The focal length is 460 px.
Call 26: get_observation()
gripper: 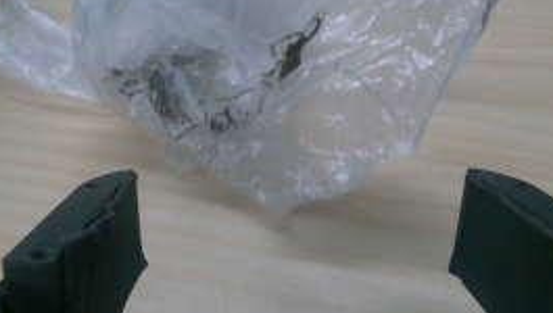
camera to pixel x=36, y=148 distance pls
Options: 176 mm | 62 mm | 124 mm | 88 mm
176 mm
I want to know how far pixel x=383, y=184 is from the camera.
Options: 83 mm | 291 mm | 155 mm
155 mm
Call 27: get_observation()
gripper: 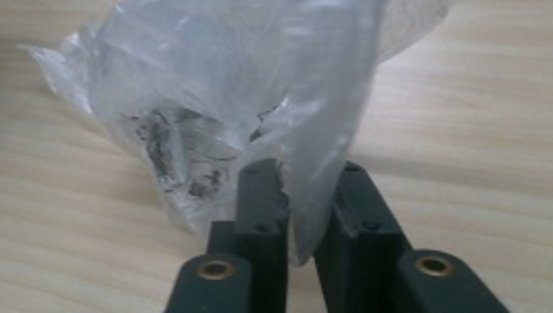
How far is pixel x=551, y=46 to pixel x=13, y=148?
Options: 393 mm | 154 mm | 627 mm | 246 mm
246 mm
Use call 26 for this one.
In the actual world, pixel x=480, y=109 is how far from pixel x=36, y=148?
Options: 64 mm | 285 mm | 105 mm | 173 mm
173 mm
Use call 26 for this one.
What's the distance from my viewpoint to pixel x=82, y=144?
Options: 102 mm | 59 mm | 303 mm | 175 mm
175 mm
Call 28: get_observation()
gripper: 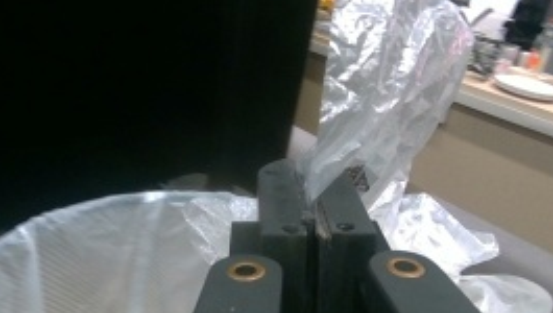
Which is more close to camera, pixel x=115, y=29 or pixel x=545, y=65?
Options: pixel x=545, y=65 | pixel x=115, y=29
pixel x=115, y=29
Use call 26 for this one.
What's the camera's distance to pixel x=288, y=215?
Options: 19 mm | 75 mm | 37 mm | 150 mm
150 mm
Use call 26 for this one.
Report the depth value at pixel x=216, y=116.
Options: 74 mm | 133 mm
133 mm
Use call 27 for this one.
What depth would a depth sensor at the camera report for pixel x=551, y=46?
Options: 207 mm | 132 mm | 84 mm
207 mm
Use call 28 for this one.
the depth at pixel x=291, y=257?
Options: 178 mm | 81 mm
81 mm
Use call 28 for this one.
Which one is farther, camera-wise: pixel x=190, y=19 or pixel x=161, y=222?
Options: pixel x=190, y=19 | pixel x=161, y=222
pixel x=190, y=19
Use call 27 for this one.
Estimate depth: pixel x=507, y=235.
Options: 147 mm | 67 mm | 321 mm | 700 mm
147 mm
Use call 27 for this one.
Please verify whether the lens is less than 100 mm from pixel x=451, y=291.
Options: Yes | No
Yes
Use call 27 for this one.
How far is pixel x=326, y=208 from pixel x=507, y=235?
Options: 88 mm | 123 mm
88 mm
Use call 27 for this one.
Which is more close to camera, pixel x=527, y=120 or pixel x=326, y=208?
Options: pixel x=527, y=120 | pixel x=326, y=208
pixel x=326, y=208
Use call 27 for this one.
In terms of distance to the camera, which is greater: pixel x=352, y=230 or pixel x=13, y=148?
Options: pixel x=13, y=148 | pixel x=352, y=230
pixel x=13, y=148
